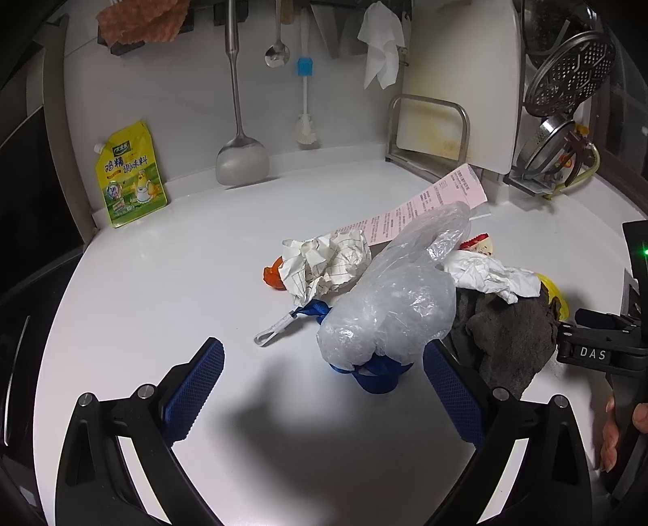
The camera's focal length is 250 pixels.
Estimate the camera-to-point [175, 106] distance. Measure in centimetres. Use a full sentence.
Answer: Point [175, 106] is at a depth of 30.7 cm.
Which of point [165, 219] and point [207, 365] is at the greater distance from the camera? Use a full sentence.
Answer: Comparing how far point [165, 219] and point [207, 365] are from the camera, the farther is point [165, 219].
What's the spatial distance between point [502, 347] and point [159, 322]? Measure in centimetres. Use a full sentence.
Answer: The vector from point [502, 347] to point [159, 322] has a length of 28.8 cm.
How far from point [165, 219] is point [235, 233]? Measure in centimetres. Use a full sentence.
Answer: The direct distance between point [235, 233] and point [165, 219] works out to 16.2 cm.
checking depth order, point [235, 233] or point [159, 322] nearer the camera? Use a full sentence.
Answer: For point [235, 233] versus point [159, 322], closer to the camera is point [159, 322].
